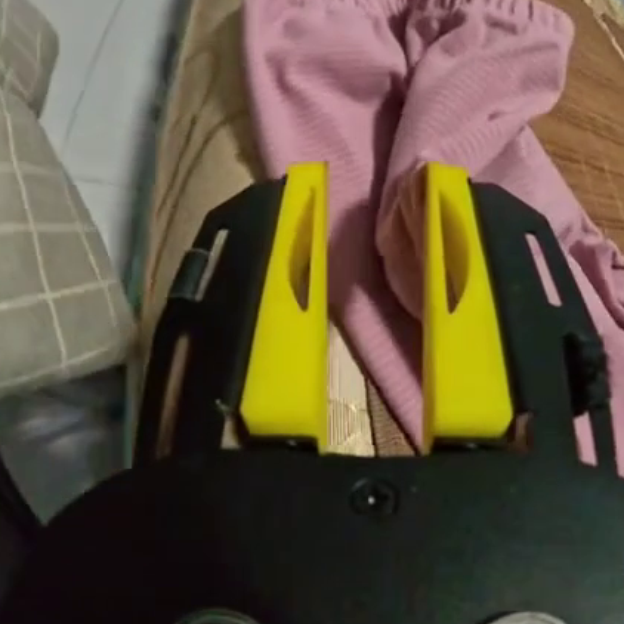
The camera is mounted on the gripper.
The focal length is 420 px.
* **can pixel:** Not in this picture.
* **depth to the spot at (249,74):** 26.4 cm.
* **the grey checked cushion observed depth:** 22.9 cm.
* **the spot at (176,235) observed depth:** 31.2 cm.
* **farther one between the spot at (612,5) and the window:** Window not found.
